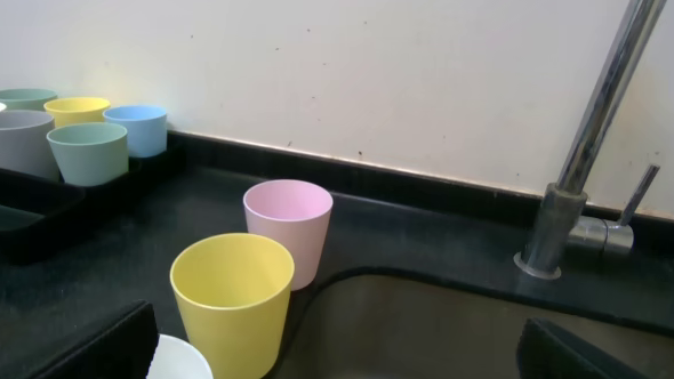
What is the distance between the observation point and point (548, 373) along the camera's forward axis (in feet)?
0.277

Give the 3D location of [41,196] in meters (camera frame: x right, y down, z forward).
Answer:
(-0.313, 0.008, 0.394)

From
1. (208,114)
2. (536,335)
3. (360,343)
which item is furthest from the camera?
(208,114)

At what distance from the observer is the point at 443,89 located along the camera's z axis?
18.03 inches

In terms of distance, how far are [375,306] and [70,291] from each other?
26.3 centimetres

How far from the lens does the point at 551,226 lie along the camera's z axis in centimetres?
36.7

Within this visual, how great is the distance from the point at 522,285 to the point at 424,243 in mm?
107

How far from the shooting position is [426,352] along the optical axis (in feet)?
1.010

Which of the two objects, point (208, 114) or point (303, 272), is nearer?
point (303, 272)

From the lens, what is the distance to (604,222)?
14.89 inches

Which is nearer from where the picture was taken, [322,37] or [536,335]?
[536,335]

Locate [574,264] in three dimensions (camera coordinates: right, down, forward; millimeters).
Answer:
(263, 83, 411)

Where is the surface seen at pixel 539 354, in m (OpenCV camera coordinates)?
(0.049, 0.040, 0.088)

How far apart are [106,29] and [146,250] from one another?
34.8 centimetres

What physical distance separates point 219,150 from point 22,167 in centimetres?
22.2

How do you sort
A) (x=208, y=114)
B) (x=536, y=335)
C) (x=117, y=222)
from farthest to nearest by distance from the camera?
(x=208, y=114), (x=117, y=222), (x=536, y=335)

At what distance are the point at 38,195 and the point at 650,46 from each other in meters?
0.671

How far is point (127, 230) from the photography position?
1.298 ft

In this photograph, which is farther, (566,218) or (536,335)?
(566,218)

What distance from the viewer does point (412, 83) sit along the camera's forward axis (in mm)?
463

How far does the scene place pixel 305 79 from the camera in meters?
0.489

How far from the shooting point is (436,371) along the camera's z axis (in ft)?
0.953

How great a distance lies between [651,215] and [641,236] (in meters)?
0.033
